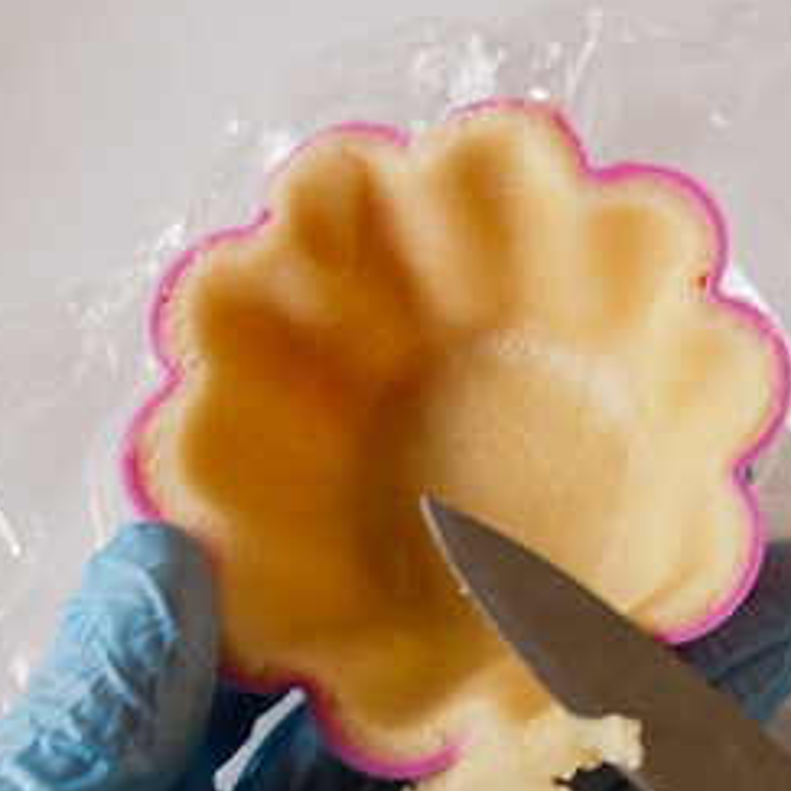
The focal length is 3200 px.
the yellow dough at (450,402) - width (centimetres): 7
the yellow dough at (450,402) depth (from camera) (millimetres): 367
